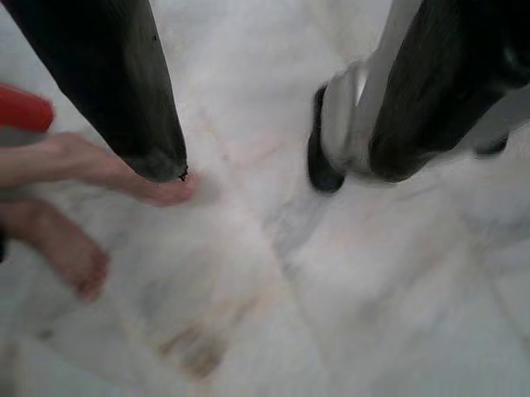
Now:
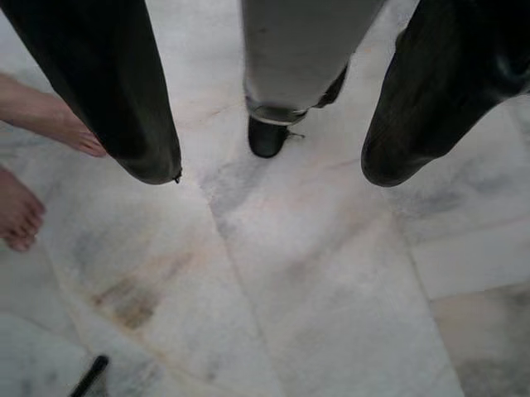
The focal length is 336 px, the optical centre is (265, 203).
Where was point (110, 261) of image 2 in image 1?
[175, 309]
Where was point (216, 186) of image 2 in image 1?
[278, 226]
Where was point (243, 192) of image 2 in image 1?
[306, 231]
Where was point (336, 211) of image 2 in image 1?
[407, 245]
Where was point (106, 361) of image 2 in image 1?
out of view
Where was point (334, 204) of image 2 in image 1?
[404, 238]
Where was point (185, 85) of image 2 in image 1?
[242, 127]
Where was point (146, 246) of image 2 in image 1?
[211, 291]
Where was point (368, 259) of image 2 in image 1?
[447, 295]
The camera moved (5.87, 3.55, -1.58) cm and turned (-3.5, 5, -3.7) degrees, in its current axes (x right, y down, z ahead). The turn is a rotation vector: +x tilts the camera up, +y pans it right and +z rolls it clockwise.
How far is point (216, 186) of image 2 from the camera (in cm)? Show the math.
In image 1: (278, 226)
Lens distortion: small
Without the rotation = (278, 226) rotated by (3.5, -5, 3.7) degrees = (248, 205)
Parallax in x = 248 - 216 = 32 px
Pixels from centre = 248 - 265 = -17 px
Depth = (focal length * move right - pixels from centre * move ahead) / parallax = (336 * 5.87 - (-17) * (-1.58)) / 32 = (1972.32 - 26.86) / 32 = 1945.46 / 32 = 60.8 cm
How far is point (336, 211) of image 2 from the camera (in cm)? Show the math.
In image 1: (407, 245)
Lens distortion: small
Without the rotation = (407, 245) rotated by (3.5, -5, 3.7) degrees = (371, 231)
Parallax in x = 371 - 336 = 35 px
Pixels from centre = 371 - 265 = 106 px
Depth = (focal length * move right - pixels from centre * move ahead) / parallax = (336 * 5.87 - 106 * (-1.58)) / 35 = (1972.32 - (-167.48)) / 35 = 2139.8 / 35 = 61.1 cm
